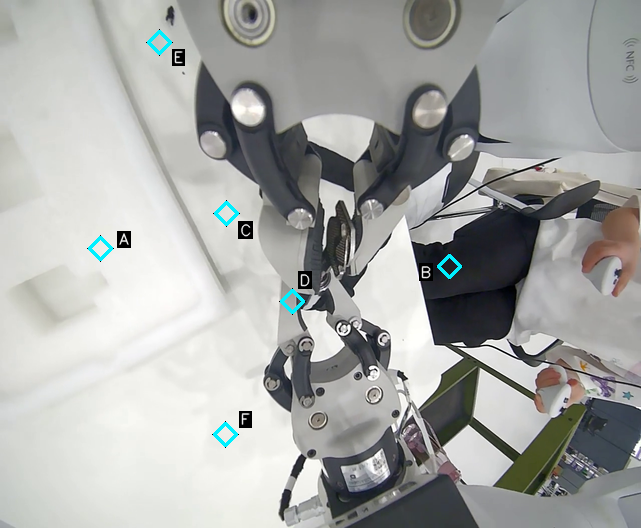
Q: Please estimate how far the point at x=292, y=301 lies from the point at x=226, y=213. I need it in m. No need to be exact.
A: 0.14 m
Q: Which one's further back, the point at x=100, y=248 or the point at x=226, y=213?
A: the point at x=226, y=213
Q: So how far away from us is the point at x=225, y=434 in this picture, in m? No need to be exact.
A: 0.29 m
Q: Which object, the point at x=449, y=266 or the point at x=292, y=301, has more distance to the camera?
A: the point at x=449, y=266
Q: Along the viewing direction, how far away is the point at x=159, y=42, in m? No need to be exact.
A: 0.18 m
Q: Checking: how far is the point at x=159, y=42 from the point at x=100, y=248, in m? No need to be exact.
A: 0.17 m
